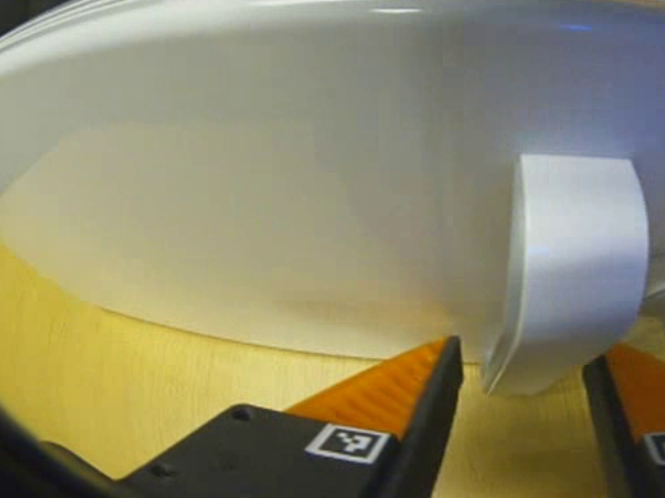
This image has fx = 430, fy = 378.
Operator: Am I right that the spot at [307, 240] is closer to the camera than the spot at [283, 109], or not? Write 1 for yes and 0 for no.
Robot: 0
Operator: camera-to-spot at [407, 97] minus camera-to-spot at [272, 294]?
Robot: -9.5 cm.
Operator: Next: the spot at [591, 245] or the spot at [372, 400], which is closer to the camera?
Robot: The spot at [591, 245].
